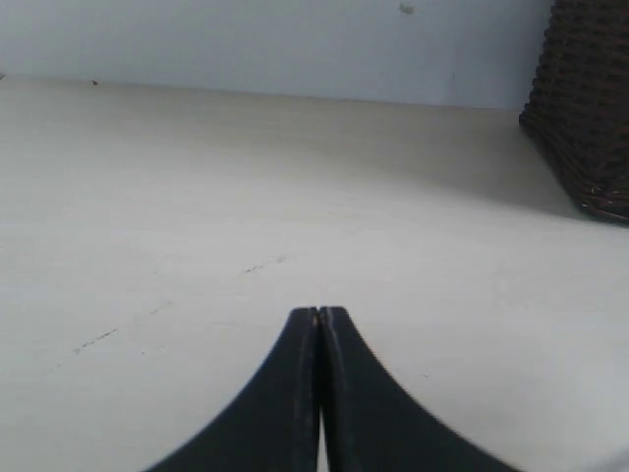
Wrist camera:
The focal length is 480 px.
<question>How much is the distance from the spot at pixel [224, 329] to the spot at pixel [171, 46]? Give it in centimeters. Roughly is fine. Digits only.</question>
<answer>43</answer>
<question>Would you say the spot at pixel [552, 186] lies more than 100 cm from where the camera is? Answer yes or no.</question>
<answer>No.</answer>
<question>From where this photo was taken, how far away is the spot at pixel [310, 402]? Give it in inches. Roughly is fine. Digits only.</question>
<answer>3</answer>
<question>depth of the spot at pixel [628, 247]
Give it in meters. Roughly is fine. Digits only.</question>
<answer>0.44</answer>
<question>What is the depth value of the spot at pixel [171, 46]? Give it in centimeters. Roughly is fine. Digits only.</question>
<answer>62</answer>
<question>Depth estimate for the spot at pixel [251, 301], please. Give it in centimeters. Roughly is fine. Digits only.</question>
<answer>35</answer>
